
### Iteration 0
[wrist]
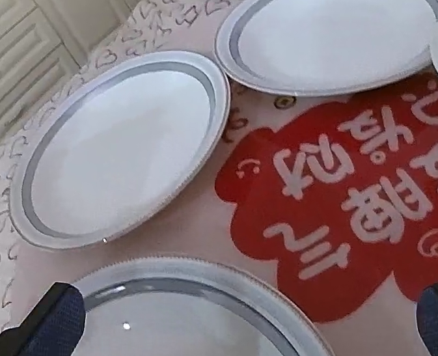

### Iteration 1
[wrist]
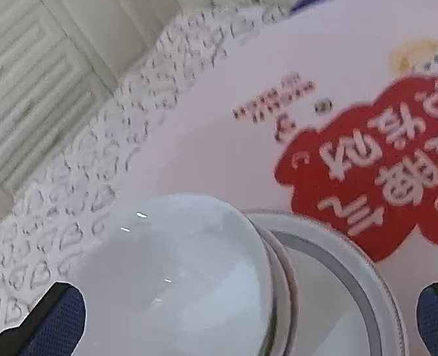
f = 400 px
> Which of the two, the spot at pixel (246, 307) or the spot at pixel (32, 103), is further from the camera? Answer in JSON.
{"result": "spot at pixel (32, 103)"}
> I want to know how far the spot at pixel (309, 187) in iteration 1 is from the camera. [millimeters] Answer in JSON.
{"result_mm": 310}
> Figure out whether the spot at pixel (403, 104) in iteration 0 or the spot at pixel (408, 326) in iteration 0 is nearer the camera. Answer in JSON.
{"result": "spot at pixel (408, 326) in iteration 0"}
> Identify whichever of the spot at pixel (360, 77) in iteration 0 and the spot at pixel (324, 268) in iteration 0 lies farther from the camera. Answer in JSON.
{"result": "spot at pixel (360, 77) in iteration 0"}
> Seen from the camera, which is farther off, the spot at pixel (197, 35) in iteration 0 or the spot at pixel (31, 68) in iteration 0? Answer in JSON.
{"result": "spot at pixel (31, 68) in iteration 0"}
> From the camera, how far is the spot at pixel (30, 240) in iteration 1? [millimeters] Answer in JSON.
{"result_mm": 1219}
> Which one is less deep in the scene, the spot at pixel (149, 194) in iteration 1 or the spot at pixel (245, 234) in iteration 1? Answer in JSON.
{"result": "spot at pixel (245, 234) in iteration 1"}
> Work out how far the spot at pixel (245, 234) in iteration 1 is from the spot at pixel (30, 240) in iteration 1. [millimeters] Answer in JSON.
{"result_mm": 1244}
